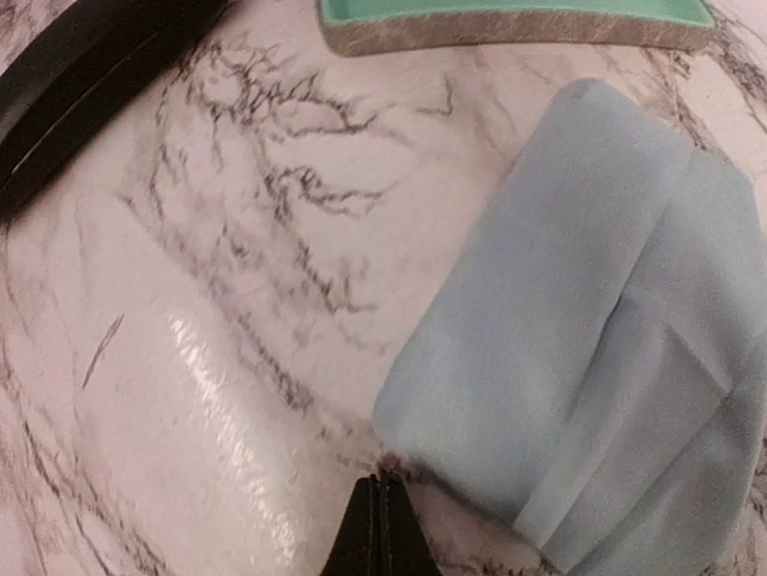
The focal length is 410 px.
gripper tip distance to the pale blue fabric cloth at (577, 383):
2.3 inches
